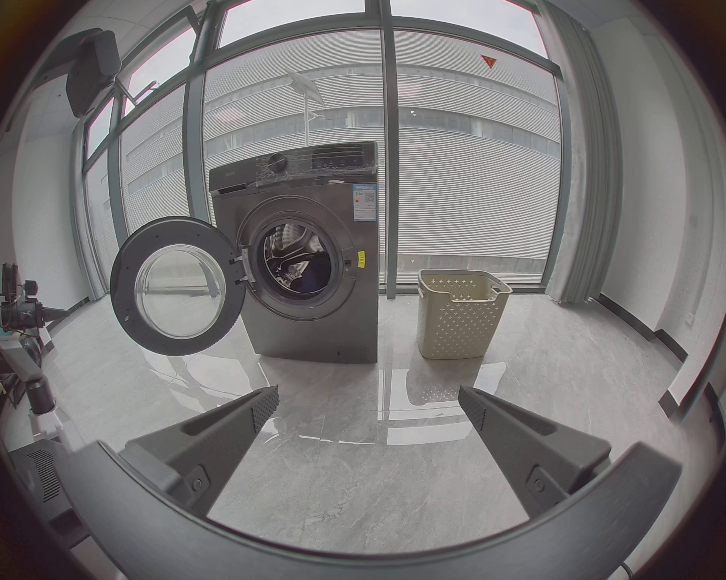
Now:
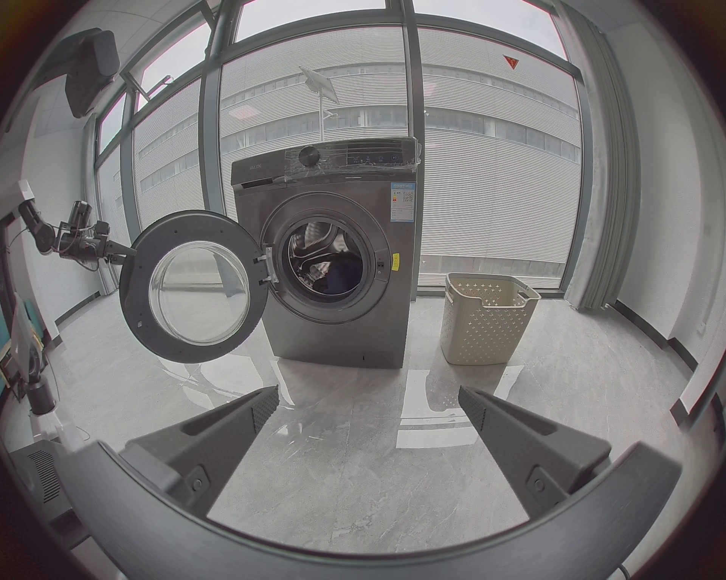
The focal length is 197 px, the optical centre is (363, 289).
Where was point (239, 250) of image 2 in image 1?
[215, 252]
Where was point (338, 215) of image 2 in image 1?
[306, 217]
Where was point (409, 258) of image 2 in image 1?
[374, 255]
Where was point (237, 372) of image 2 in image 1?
[221, 369]
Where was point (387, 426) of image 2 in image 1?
[360, 418]
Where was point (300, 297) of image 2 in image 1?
[276, 296]
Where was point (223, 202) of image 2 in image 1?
[207, 205]
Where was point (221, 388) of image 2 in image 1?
[208, 387]
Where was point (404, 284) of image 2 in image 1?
[371, 281]
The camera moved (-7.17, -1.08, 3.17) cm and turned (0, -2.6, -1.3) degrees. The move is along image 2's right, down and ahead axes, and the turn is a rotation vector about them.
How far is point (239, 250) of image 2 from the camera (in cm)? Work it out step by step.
Match in image 1: (215, 252)
Lens distortion: too large to triangulate
Estimated depth ≈ 53.1 cm
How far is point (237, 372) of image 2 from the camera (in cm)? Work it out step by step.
Match in image 1: (221, 369)
Lens distortion: too large to triangulate
Estimated depth ≈ 76.4 cm
